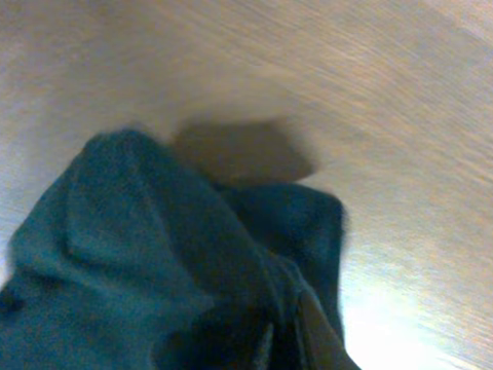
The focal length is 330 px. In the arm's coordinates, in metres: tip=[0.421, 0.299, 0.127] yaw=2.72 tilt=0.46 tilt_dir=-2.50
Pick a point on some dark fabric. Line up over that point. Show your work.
Dark fabric: at (96, 309)
Spot straight below the gripper: (238, 230)
Gap right in the picture: about -0.081 m
Gap up in the picture: about -0.039 m
Picture right, in the arm's axes = (cos(yaw), sin(yaw)) = (cos(2.72), sin(2.72)) = (-0.912, 0.409)
Picture up, in the arm's axes = (-sin(yaw), cos(yaw)) = (-0.409, -0.912)
Move = gap right * picture right + gap up * picture up = -0.081 * (-0.912, 0.409) + (-0.039) * (-0.409, -0.912) = (0.090, 0.002) m
Goal = tip + move = (0.421, 0.299) + (0.090, 0.002) = (0.511, 0.301) m
Distance to move = sqrt(0.090^2 + 0.002^2) = 0.090 m
Lined up already (within 0.02 m)? 0.090 >= 0.02, so no
